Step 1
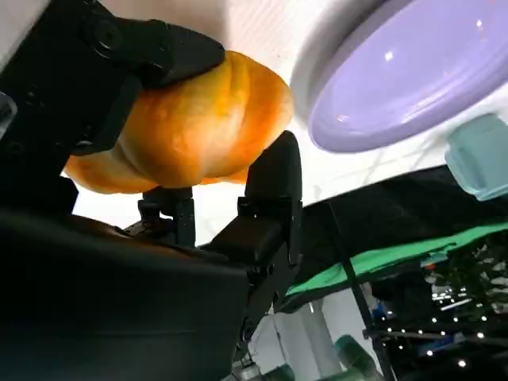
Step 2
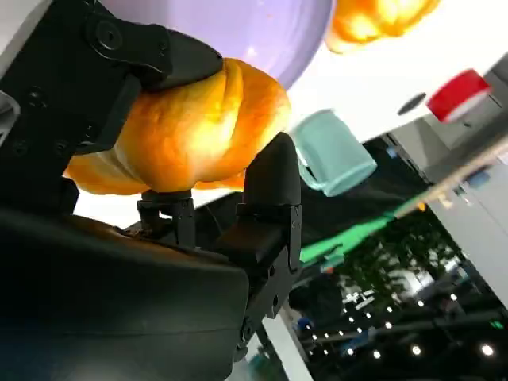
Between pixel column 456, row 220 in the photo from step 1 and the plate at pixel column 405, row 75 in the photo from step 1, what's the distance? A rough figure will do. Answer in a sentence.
The distance of pixel column 456, row 220 in the photo from step 1 from the plate at pixel column 405, row 75 in the photo from step 1 is about 75 centimeters.
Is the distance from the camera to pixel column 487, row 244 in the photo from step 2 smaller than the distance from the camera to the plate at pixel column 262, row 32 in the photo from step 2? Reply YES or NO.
NO.
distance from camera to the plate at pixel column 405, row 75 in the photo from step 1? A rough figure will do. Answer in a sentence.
The plate at pixel column 405, row 75 in the photo from step 1 appears at a camera distance of 26 centimeters.
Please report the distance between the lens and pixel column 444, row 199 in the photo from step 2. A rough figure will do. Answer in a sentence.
The distance from the camera to pixel column 444, row 199 in the photo from step 2 is 228 centimeters.
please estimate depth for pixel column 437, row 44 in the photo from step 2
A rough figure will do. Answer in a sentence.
The photo places pixel column 437, row 44 in the photo from step 2 at a depth of 40 centimeters.
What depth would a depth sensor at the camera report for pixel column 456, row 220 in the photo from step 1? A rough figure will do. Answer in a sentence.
From the lens, pixel column 456, row 220 in the photo from step 1 is about 85 centimeters away.
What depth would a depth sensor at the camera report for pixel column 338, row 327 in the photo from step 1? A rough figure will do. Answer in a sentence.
The distance from the camera to pixel column 338, row 327 in the photo from step 1 is 151 centimeters.
